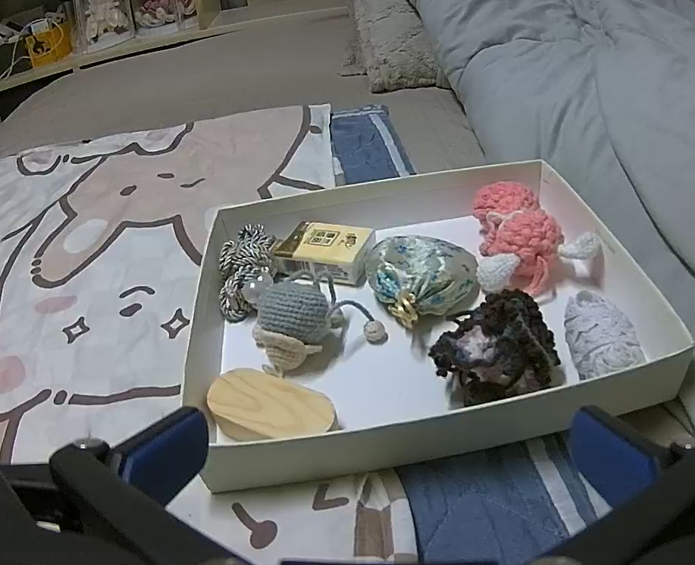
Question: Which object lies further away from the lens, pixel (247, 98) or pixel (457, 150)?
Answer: pixel (247, 98)

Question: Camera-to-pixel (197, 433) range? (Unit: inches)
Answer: 4.7

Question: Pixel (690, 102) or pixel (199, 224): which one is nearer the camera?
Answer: pixel (690, 102)

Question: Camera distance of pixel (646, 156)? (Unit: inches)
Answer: 15.9

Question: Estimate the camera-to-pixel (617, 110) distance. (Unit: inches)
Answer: 18.1

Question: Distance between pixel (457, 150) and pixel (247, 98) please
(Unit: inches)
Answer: 15.7

